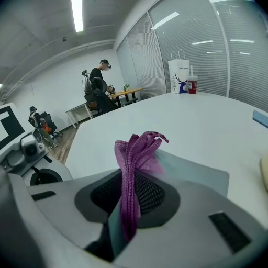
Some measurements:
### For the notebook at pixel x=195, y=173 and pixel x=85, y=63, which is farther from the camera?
Comparing how far the notebook at pixel x=195, y=173 and pixel x=85, y=63 are from the camera, the farther is pixel x=85, y=63.

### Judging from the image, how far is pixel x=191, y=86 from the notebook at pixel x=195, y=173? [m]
Between pixel x=191, y=86 and the notebook at pixel x=195, y=173, the distance is 0.675 m.

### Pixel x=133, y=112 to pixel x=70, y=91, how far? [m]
From pixel x=133, y=112 to pixel x=70, y=91 it is 3.619 m.

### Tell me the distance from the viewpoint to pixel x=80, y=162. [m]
Pixel x=80, y=162 sits 0.180 m from the camera.

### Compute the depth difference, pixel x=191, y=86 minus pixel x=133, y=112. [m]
From the camera, pixel x=191, y=86 is more distant than pixel x=133, y=112 by 0.086 m.

